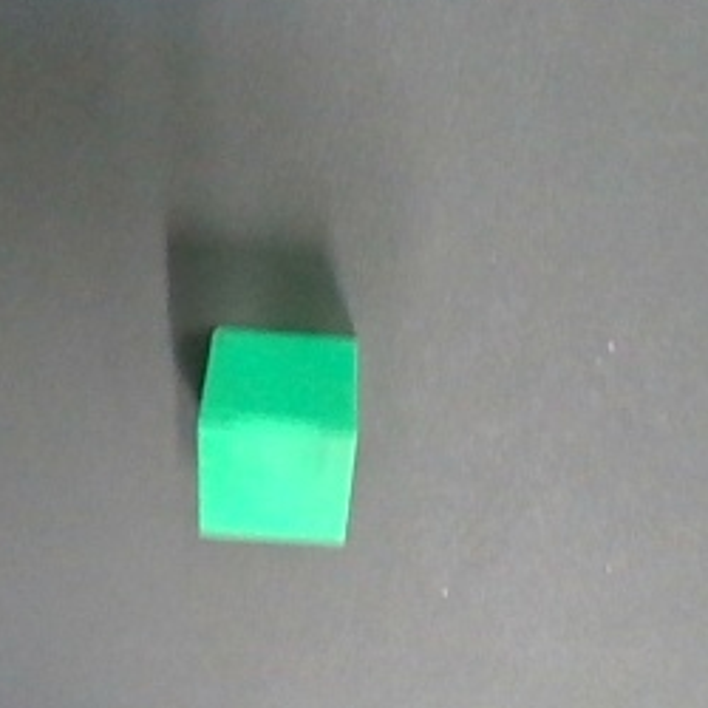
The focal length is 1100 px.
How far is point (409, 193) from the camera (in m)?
0.235
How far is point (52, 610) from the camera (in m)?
0.338
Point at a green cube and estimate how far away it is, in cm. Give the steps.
Position in the image: (278, 400)
Opposite edges: (271, 539), (283, 332)
Apparent size = sqrt((283 - 271)**2 + (539 - 332)**2) = 207 px
Real size ~ 4.9 cm
Distance from the camera = focal length * real size / apparent size = 1100 * 4.9 / 207 = 26.0 cm
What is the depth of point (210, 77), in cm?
21.9
